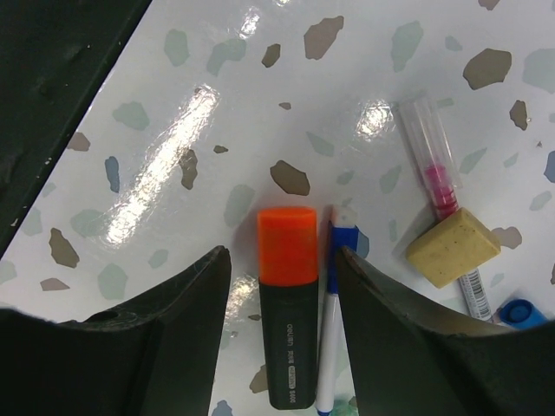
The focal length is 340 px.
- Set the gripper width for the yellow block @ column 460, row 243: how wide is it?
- 3.3 centimeters.
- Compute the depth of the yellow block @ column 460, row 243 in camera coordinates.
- 14.3 centimeters.
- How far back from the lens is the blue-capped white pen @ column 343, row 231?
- 15.3 centimeters.
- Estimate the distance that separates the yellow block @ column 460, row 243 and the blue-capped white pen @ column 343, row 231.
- 4.9 centimeters.
